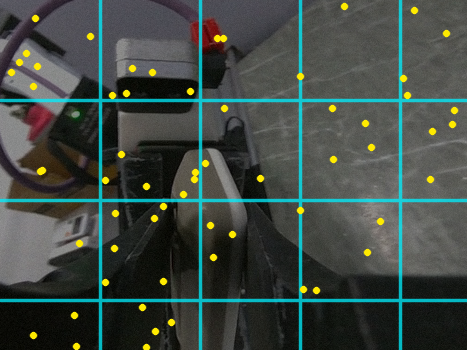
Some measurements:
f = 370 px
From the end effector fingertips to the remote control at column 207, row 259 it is 3.3 cm.
